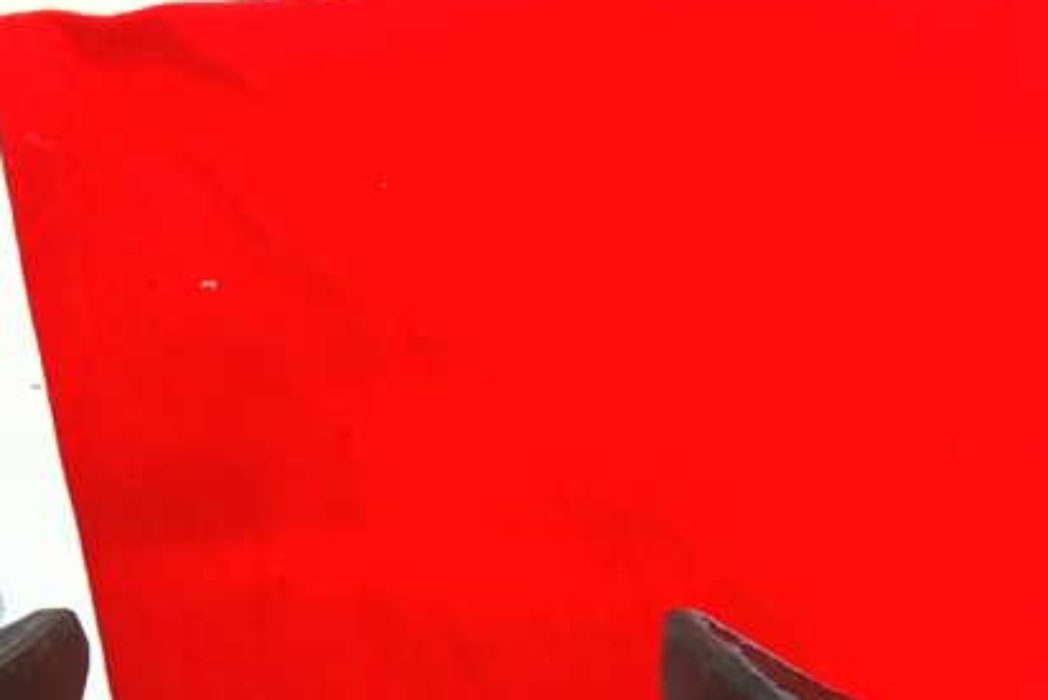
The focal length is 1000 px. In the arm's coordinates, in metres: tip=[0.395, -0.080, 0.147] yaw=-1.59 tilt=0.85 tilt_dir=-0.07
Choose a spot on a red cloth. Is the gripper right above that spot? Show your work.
Red cloth: at (499, 316)
Where the gripper would land: (359, 557)
Offset right in the picture ≈ 0.039 m
Offset up in the picture ≈ 0.068 m
Picture right, in the arm's axes = (cos(yaw), sin(yaw)) = (cos(-1.59), sin(-1.59)) = (-0.019, -1.000)
Picture up, in the arm's axes = (-sin(yaw), cos(yaw)) = (1.000, -0.019)
Move = offset right × picture right + offset up × picture up = 0.039 × (-0.019, -1.000) + 0.068 × (1.000, -0.019) = (0.067, -0.040) m
New position = tip + move = (0.395, -0.080) + (0.067, -0.040) = (0.462, -0.120) m
Distance to move = √(0.067² + (-0.040)²) = 0.078 m
Lined up (within 0.02 m)? 0.078 ≥ 0.02, so no
